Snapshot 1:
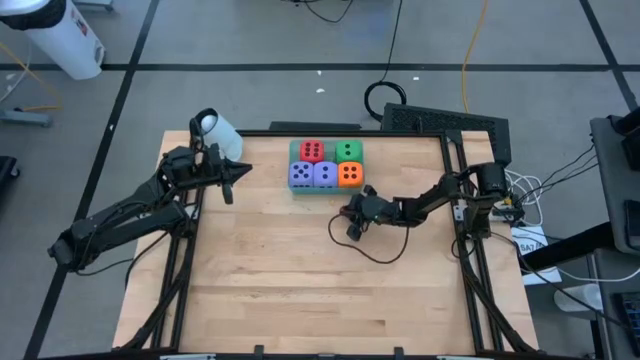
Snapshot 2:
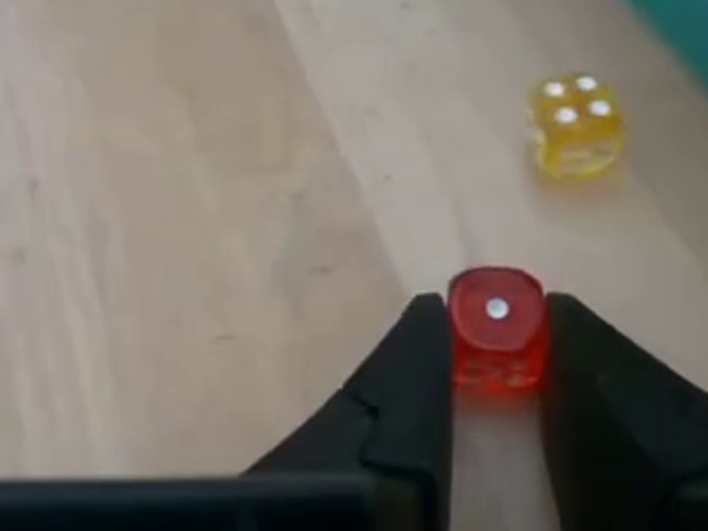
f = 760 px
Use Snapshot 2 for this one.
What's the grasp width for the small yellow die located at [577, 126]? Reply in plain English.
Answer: Maybe 0.6 in.
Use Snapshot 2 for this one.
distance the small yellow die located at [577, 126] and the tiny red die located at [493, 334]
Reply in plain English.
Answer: ~1.9 in
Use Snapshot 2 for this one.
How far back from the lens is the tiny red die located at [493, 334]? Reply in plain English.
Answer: I'd say 4.0 in.
